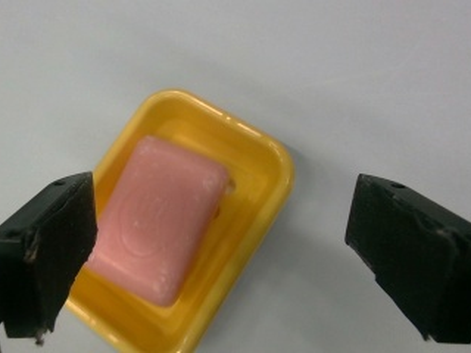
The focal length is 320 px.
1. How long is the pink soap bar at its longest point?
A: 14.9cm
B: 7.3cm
B
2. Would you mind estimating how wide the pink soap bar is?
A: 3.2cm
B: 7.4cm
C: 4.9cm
C
